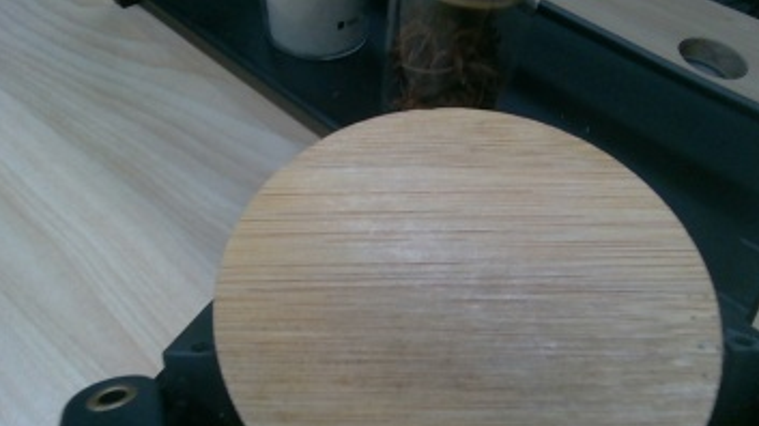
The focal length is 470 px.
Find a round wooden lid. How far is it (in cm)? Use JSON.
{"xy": [469, 325], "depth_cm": 5.5}
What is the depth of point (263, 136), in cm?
24.6
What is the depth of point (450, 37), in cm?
19.4
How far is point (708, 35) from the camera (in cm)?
35.2
